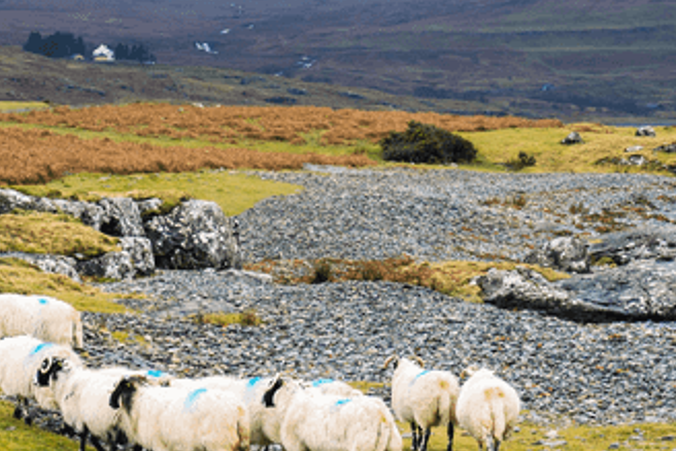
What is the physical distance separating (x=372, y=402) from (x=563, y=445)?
6127 millimetres

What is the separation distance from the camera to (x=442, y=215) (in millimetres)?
60206

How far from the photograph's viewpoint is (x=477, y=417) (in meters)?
19.6

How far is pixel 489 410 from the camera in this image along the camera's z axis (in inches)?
772

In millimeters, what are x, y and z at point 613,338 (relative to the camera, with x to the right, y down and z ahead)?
(8877, 3671, 31931)

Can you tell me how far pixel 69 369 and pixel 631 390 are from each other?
48.2 ft

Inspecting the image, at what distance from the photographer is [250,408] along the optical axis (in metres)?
18.6

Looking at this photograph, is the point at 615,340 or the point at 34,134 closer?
the point at 615,340

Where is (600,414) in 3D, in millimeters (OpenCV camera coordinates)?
(6433, 4651, 24160)

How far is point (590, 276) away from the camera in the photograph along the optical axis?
1546 inches

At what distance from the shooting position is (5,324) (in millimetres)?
25238

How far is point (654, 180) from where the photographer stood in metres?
79.3

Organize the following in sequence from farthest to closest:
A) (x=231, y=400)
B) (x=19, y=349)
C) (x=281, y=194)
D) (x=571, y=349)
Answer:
(x=281, y=194) > (x=571, y=349) > (x=19, y=349) > (x=231, y=400)

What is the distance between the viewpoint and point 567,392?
2619 centimetres

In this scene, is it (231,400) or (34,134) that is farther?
(34,134)

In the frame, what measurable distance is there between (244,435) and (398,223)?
39.8 meters

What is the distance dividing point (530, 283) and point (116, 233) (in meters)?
18.2

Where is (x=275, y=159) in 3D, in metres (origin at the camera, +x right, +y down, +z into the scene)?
(-5.00, -5.20, 79.26)

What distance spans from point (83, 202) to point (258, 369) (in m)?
19.9

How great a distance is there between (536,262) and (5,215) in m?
26.0

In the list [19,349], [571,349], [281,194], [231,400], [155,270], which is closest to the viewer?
[231,400]

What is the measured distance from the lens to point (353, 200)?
62002 mm

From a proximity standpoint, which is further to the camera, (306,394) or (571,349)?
(571,349)
